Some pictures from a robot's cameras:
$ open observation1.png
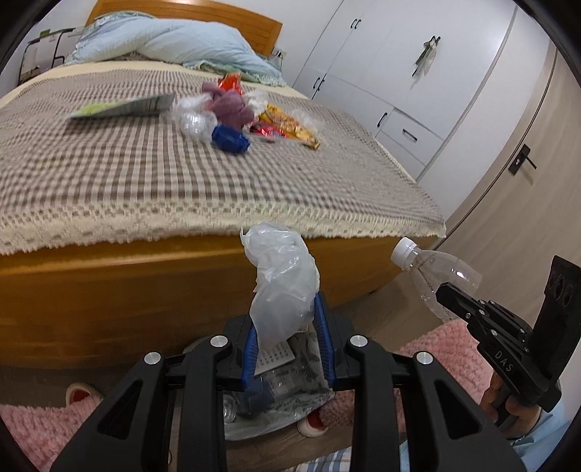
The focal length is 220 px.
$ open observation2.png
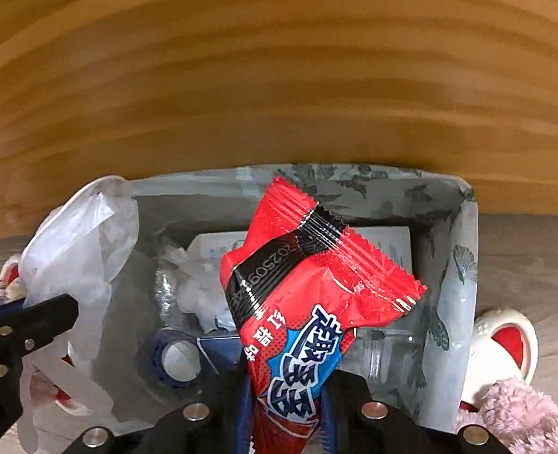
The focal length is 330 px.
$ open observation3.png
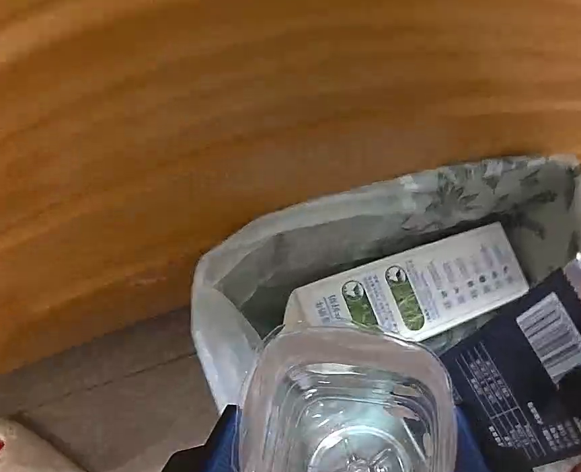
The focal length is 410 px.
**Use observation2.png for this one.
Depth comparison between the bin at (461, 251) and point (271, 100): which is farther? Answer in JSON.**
{"estimate": "bin at (461, 251)"}

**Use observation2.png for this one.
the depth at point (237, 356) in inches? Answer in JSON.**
{"estimate_in": 8.8}

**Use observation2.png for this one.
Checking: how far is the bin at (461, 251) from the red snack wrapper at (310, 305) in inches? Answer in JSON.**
{"estimate_in": 5.2}

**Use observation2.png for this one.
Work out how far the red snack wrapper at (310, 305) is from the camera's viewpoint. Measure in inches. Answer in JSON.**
{"estimate_in": 3.8}

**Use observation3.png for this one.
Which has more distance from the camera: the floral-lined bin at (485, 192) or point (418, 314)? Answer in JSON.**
{"estimate": "point (418, 314)"}

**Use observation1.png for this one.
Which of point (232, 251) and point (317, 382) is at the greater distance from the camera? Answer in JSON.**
{"estimate": "point (317, 382)"}

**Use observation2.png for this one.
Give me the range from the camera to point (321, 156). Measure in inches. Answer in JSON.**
{"estimate_in": 7.5}

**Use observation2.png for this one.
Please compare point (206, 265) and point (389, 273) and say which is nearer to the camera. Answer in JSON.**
{"estimate": "point (389, 273)"}

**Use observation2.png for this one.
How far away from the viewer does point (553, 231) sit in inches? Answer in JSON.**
{"estimate_in": 13.7}

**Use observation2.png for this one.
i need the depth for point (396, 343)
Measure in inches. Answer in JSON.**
{"estimate_in": 9.6}

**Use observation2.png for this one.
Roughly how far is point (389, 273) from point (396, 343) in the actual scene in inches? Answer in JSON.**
{"estimate_in": 6.7}

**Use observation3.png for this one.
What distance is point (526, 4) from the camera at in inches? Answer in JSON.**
{"estimate_in": 4.5}

